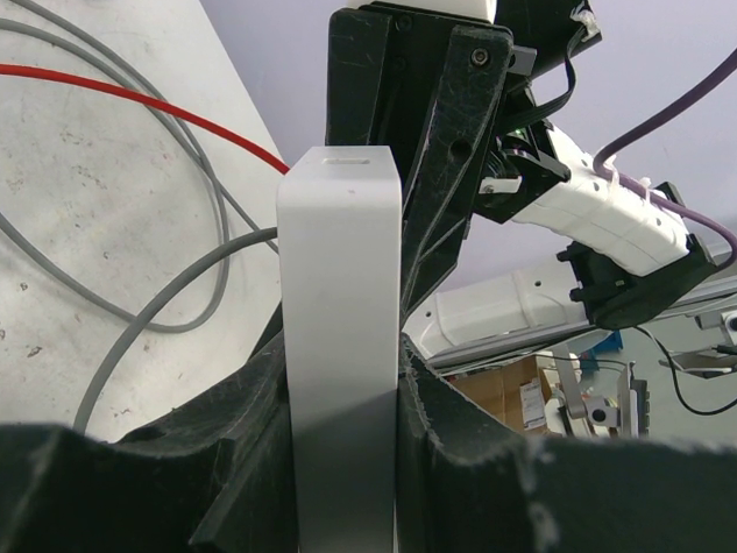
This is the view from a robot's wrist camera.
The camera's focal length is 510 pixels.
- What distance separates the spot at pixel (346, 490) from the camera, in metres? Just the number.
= 0.111
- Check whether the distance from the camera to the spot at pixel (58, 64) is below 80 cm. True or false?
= True
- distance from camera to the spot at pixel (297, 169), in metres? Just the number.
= 0.101
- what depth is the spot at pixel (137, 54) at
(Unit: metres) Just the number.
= 0.520
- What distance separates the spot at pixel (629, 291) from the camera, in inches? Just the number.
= 18.4
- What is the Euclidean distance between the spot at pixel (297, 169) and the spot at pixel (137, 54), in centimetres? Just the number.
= 52.0
